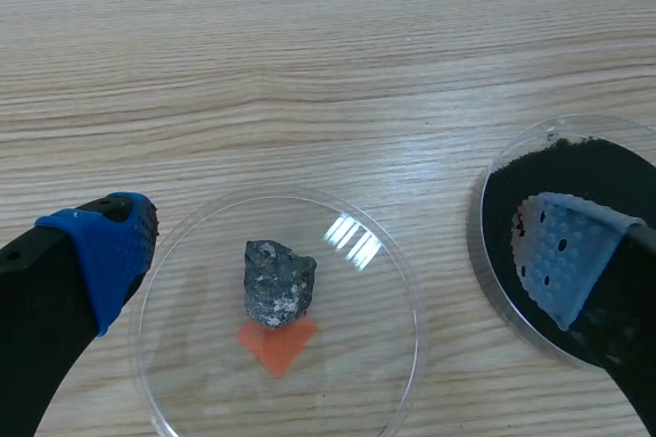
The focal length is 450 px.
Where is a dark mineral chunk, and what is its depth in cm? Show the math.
Location: (280, 275)
Edge pixels: (278, 327), (281, 245)
Size in the image = sqrt((281 - 278)^2 + (327 - 245)^2) = 82 px
Real size: about 2.6 cm
Distance from the camera = focal length * real size / size in the image = 450 * 2.6 / 82 = 14.3 cm
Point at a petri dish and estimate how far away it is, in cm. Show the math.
Location: (237, 420)
Edge pixels: (131, 332), (423, 332)
Size in the image = 423 - 131 = 292 px
Real size: about 9.7 cm
Distance from the camera = focal length * real size / size in the image = 450 * 9.7 / 292 = 14.9 cm
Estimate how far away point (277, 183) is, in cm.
16.5
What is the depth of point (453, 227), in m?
0.16
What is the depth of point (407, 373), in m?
0.15
